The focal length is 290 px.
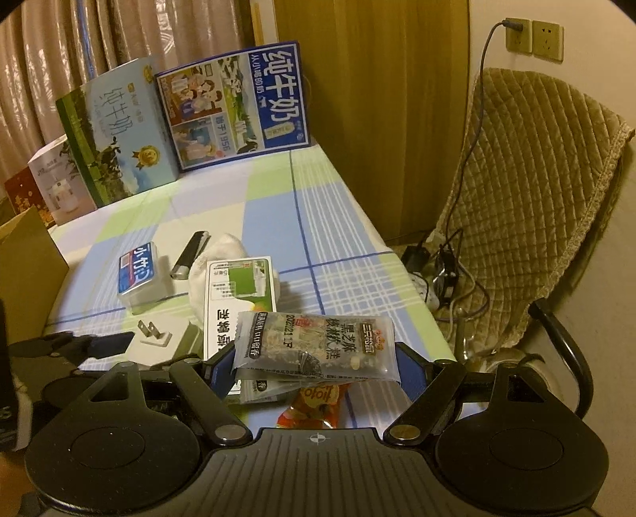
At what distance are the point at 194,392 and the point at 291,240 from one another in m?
0.29

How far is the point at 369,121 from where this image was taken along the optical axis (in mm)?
660

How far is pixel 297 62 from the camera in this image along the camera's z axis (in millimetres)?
450

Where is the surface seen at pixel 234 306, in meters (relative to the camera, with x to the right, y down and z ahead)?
(-0.062, 0.024, 0.220)

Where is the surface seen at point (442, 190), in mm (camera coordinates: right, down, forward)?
(396, -269, 853)

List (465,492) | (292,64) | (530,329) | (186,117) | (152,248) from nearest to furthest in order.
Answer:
1. (465,492)
2. (152,248)
3. (292,64)
4. (186,117)
5. (530,329)

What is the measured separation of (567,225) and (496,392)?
1.794 ft

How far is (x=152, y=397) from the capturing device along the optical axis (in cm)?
7.6

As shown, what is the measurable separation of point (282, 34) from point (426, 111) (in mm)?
422

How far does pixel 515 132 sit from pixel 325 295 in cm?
56.8

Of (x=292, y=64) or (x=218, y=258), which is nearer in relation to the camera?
(x=218, y=258)

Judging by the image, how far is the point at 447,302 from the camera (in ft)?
2.10

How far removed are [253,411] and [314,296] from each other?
125 millimetres

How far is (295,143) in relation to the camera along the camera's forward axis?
1.852 feet

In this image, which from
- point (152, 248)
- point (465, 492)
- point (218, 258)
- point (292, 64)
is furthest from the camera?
point (292, 64)

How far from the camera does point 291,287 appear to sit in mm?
299

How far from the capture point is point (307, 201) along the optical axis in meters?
0.41

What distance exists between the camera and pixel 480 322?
0.62 metres

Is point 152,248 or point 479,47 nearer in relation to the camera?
point 152,248

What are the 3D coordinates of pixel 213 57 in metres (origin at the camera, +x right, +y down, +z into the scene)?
(-0.191, -0.406, 0.419)

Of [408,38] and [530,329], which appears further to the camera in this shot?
[530,329]

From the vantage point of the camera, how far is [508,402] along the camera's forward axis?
6.1cm

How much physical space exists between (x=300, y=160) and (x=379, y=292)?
1.145 ft
